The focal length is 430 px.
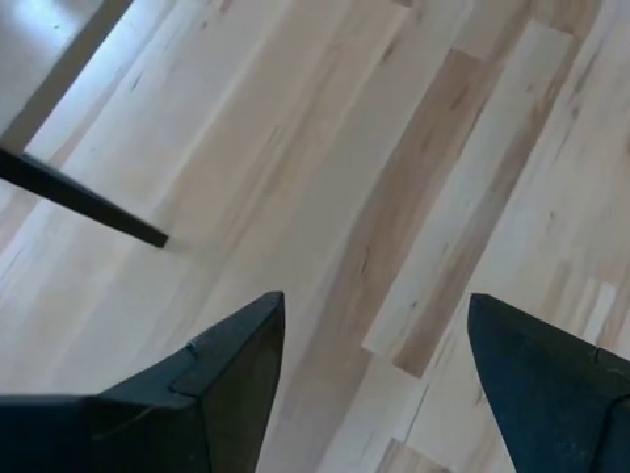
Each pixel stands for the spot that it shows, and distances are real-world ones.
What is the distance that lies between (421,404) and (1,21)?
0.293 meters

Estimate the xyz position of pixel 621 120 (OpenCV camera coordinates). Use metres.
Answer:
(0.221, -0.084, 0.289)

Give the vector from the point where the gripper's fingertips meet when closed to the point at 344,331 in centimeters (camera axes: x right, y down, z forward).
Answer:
(0.2, 4.4, 17.7)

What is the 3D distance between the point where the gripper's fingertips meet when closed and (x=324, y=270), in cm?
18.9

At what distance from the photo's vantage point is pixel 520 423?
0.259 feet

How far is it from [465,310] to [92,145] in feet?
1.011

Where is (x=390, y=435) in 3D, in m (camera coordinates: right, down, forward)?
(0.048, 0.127, 0.266)

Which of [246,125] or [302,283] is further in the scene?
[246,125]

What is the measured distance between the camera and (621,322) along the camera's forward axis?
0.258 m

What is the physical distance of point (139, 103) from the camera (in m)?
0.350

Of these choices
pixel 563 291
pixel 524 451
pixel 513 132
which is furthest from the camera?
pixel 513 132

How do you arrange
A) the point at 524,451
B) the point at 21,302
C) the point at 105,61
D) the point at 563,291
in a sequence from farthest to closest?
the point at 105,61, the point at 21,302, the point at 563,291, the point at 524,451

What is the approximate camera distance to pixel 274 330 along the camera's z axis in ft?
0.303

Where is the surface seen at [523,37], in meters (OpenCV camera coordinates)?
(0.160, -0.153, 0.315)

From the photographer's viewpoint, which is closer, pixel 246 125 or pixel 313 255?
pixel 313 255

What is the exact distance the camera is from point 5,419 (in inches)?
1.40

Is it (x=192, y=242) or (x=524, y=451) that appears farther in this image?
(x=192, y=242)

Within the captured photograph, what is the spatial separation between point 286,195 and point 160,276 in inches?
4.24

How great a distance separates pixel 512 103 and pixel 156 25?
0.967 feet

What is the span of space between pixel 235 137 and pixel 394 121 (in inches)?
4.77

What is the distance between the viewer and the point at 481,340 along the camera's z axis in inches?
3.76

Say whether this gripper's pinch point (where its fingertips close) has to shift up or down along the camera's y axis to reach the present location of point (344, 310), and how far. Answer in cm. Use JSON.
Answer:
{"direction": "down", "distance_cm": 3.0}

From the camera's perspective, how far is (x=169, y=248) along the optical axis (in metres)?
0.317

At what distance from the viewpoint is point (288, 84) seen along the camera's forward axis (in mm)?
335

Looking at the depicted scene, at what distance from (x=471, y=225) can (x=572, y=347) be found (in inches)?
8.94

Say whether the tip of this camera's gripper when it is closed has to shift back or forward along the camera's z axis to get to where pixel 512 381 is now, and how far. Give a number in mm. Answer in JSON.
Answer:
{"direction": "back", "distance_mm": 27}

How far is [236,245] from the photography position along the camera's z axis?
1.019 feet
